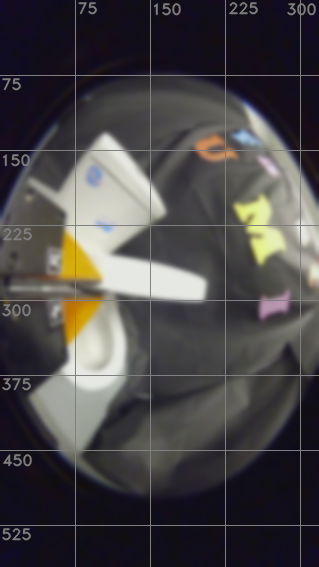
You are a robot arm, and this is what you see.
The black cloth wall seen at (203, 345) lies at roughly 849 millimeters from the camera.
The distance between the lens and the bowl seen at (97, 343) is 461 millimeters.
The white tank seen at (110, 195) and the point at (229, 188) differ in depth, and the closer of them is the white tank seen at (110, 195).
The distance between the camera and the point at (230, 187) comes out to 628 millimeters.
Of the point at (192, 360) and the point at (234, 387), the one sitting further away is the point at (192, 360).
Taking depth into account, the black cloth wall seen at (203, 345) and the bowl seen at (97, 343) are 743 millimeters apart.
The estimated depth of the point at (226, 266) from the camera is 743 millimeters.
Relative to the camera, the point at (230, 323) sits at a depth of 761 millimeters.
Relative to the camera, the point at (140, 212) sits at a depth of 400 millimeters.
